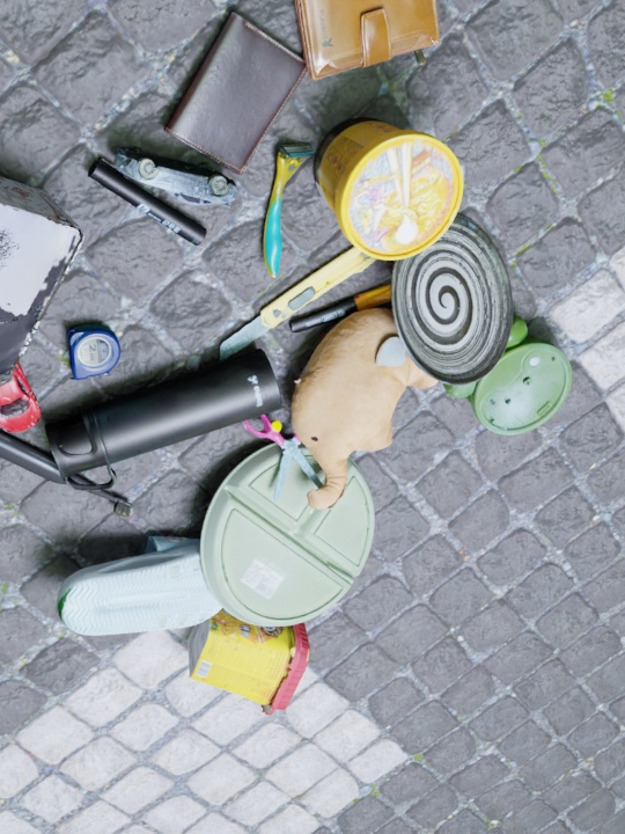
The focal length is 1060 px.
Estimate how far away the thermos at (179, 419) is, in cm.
111.9
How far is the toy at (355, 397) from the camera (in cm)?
114.3
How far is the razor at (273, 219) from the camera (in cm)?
104.9
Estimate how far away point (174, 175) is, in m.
0.98
